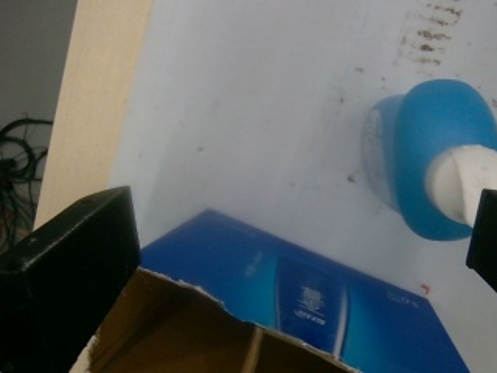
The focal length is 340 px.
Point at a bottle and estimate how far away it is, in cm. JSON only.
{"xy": [434, 159], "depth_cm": 15.2}
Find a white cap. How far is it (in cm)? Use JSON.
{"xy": [471, 168], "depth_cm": 13.6}
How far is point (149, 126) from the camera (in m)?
0.35
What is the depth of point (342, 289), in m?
0.28
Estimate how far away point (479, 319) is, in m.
0.34
